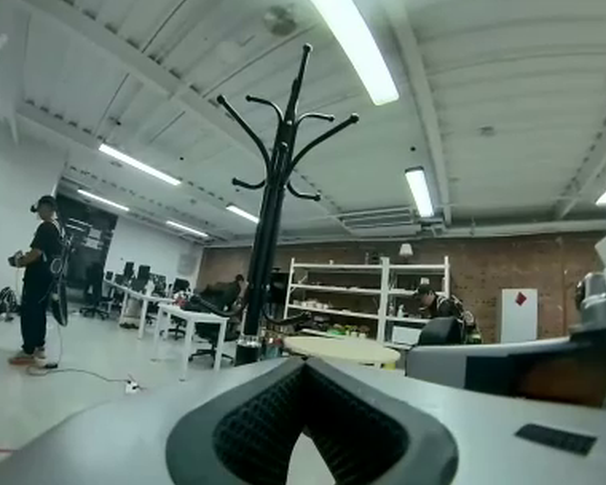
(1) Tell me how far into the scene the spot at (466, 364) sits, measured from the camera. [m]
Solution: Maybe 0.108 m.
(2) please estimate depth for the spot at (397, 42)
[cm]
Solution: I'd say 122.5 cm.
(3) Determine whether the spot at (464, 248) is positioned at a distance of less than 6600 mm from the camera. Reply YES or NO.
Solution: YES
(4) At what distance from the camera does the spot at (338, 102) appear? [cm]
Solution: 205.0 cm or so.
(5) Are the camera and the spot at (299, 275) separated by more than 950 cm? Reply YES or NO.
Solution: NO
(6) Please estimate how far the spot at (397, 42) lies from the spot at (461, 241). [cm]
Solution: They're about 353.3 cm apart.
